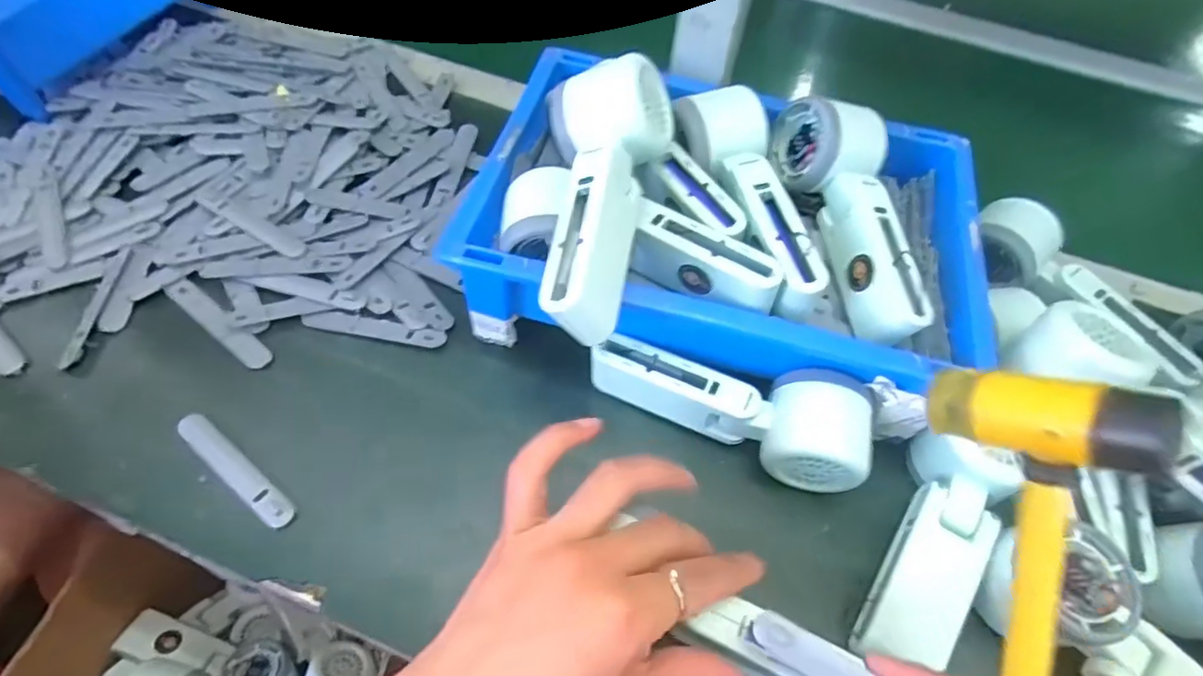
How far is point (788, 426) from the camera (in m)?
0.339
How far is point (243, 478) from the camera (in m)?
0.348
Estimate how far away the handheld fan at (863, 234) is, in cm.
37.8
